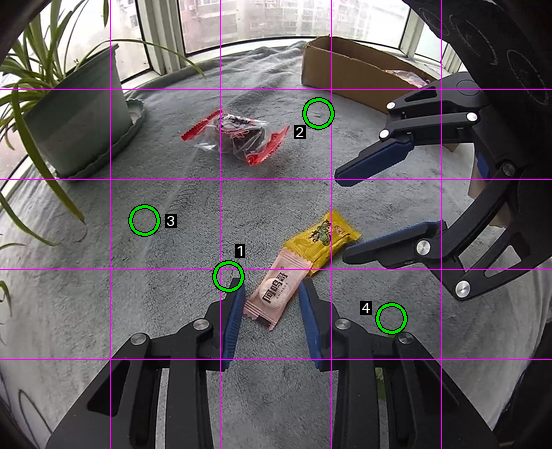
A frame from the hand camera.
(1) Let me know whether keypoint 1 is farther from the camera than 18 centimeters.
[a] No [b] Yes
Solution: a
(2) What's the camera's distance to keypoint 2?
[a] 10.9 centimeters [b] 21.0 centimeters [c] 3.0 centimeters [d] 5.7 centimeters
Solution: b
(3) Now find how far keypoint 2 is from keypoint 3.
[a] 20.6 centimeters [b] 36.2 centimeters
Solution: a
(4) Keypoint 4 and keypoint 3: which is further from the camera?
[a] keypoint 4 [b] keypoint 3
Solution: b
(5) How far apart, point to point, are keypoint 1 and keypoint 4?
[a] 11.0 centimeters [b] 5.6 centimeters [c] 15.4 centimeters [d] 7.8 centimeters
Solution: a
